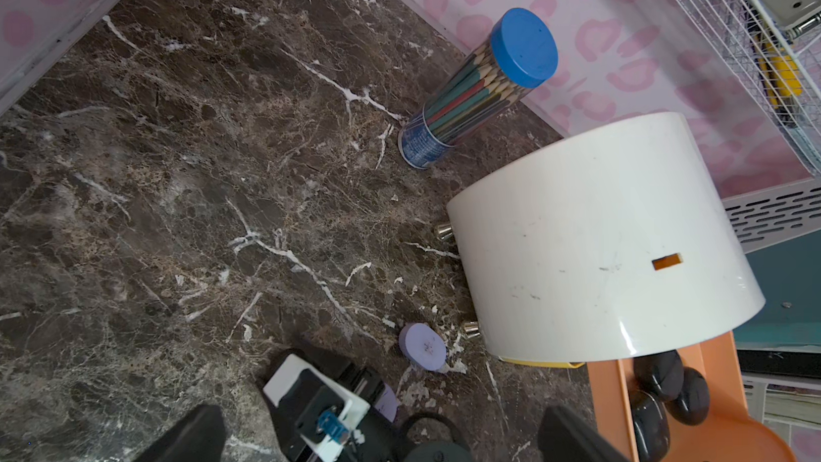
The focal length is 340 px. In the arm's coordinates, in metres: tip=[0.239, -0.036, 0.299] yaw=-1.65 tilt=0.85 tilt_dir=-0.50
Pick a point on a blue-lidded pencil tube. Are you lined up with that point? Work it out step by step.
Blue-lidded pencil tube: at (511, 63)
Going straight down, the gripper lands at: (263, 361)
Offset right in the image ≈ 0.162 m
Offset up in the image ≈ 0.234 m
Image right, in the arm's axes = (cos(yaw), sin(yaw)) = (cos(-1.65), sin(-1.65)) = (-0.079, -0.997)
Image up, in the arm's axes = (-sin(yaw), cos(yaw)) = (0.997, -0.079)
Move = offset right · image right + offset up · image up = 0.162 · (-0.079, -0.997) + 0.234 · (0.997, -0.079) = (0.221, -0.180) m
Goal = tip + move = (0.239, -0.036) + (0.221, -0.180) = (0.460, -0.216) m
Length of the move = √(0.221² + (-0.180)²) = 0.285 m
Lined up (within 0.02 m)? 0.285 ≥ 0.02, so no
